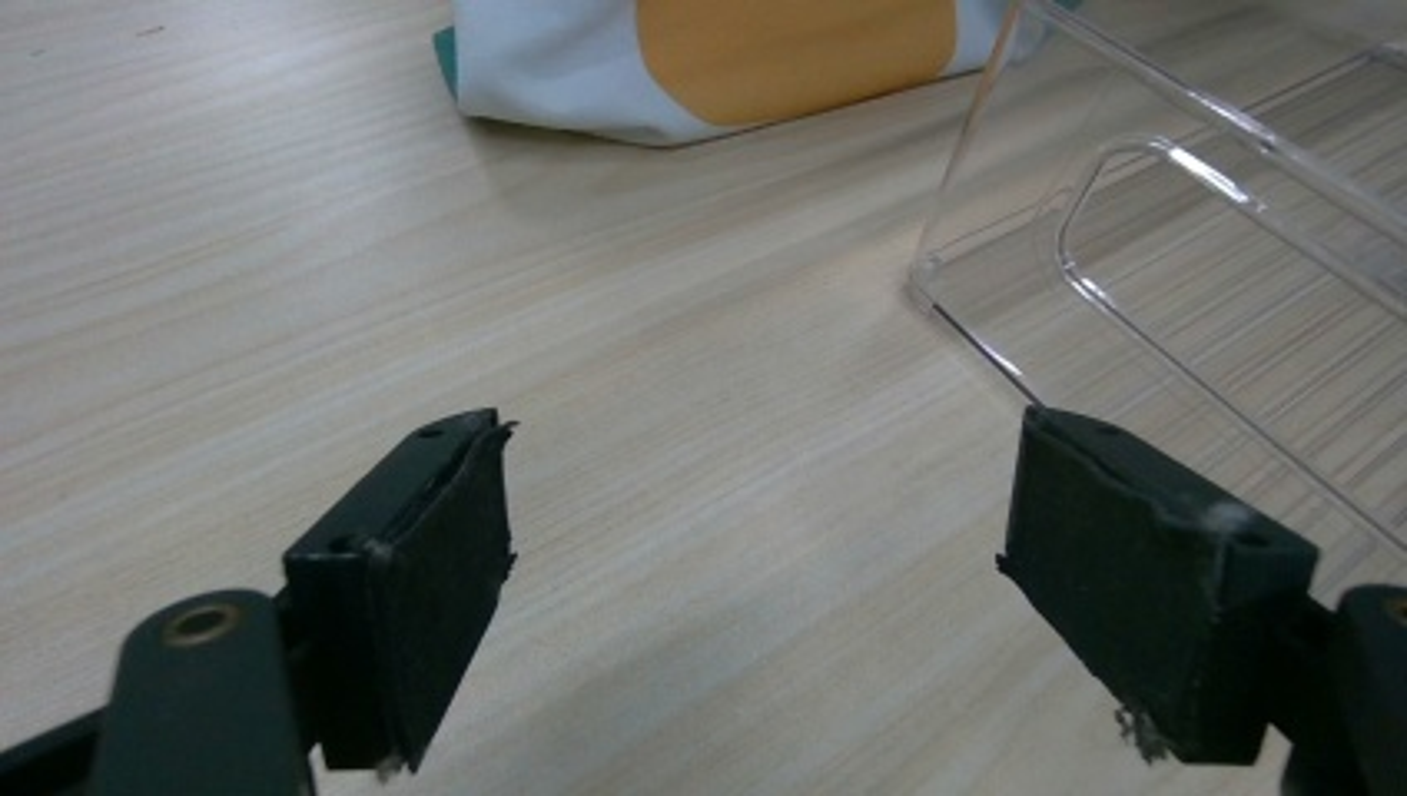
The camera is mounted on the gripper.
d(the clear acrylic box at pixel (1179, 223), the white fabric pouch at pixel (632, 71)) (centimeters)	17.5
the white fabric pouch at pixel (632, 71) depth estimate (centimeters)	21.0
